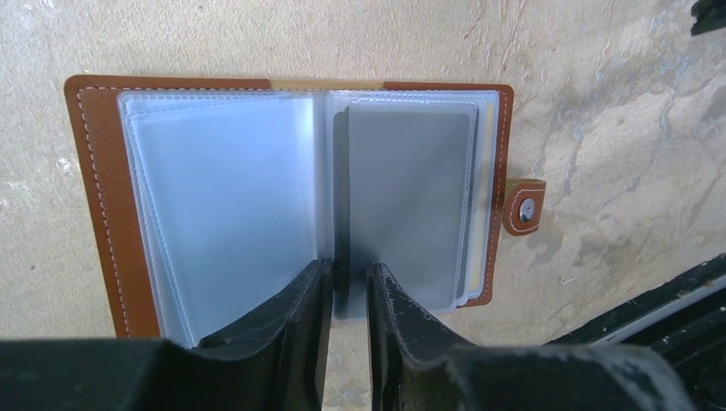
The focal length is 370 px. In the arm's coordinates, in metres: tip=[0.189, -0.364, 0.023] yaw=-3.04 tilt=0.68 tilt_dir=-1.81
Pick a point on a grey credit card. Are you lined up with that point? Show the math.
Grey credit card: pixel (411, 197)
Where the gripper would land, going straight down: (346, 265)
Error right in the image ≈ 0.026 m
Error up in the image ≈ 0.028 m
Image right, in the arm's axes = (cos(yaw), sin(yaw)) = (cos(-3.04), sin(-3.04)) = (-0.995, -0.101)
Image up, in the arm's axes = (-sin(yaw), cos(yaw)) = (0.101, -0.995)
Move = error right · image right + error up · image up = 0.026 · (-0.995, -0.101) + 0.028 · (0.101, -0.995) = (-0.023, -0.030) m
Target = tip + move = (0.189, -0.364) + (-0.023, -0.030) = (0.166, -0.394) m
Distance to move = √((-0.023)² + (-0.030)²) = 0.038 m
Lined up (within 0.02 m)? 0.038 ≥ 0.02, so no
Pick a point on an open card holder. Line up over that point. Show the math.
Open card holder: pixel (94, 205)
Where the gripper would land, going straight down: (346, 265)
Error right in the image ≈ -0.090 m
Error up in the image ≈ 0.028 m
Image right, in the arm's axes = (cos(yaw), sin(yaw)) = (cos(-3.04), sin(-3.04)) = (-0.995, -0.101)
Image up, in the arm's axes = (-sin(yaw), cos(yaw)) = (0.101, -0.995)
Move = error right · image right + error up · image up = -0.090 · (-0.995, -0.101) + 0.028 · (0.101, -0.995) = (0.092, -0.019) m
Target = tip + move = (0.189, -0.364) + (0.092, -0.019) = (0.281, -0.383) m
Distance to move = √(0.092² + (-0.019)²) = 0.094 m
Lined up to begin with (within 0.02 m)? 0.094 ≥ 0.02, so no
